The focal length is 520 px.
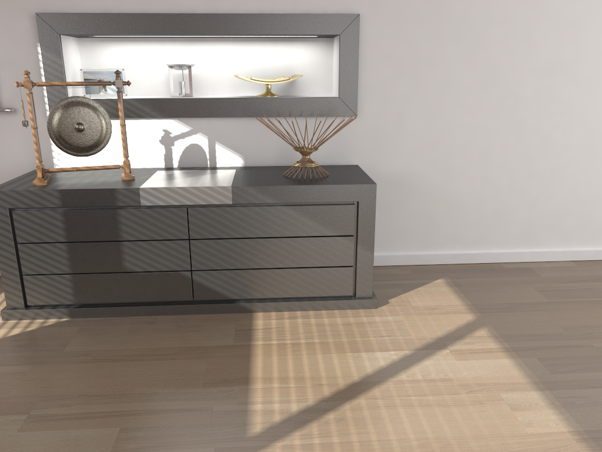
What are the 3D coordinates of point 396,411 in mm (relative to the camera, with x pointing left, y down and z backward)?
(-320, 621, -1746)

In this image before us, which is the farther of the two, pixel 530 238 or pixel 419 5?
pixel 530 238

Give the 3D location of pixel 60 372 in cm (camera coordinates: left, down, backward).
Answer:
(91, 56, -198)

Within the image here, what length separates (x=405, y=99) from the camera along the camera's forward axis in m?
2.80

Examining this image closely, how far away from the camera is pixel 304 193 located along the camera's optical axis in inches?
91.9

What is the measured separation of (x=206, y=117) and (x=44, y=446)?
172 centimetres

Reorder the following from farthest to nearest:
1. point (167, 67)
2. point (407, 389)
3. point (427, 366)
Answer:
point (167, 67), point (427, 366), point (407, 389)

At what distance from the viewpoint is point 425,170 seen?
2.92m

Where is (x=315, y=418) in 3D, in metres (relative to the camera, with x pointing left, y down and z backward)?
(-0.05, 0.63, -1.71)

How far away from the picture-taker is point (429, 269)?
2996 millimetres

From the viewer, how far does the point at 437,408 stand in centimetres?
176

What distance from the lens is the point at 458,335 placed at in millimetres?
2249

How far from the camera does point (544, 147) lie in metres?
2.93

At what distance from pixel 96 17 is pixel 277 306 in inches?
65.7

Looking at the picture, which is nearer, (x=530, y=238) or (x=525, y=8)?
(x=525, y=8)

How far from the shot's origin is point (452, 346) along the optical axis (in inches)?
84.8

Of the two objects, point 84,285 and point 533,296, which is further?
point 533,296

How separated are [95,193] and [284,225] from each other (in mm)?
837

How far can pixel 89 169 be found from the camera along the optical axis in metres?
2.46

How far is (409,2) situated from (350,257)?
1346mm

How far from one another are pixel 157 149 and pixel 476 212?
182 centimetres

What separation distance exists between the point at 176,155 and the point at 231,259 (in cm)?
75

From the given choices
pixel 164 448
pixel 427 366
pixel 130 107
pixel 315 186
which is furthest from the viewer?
pixel 130 107
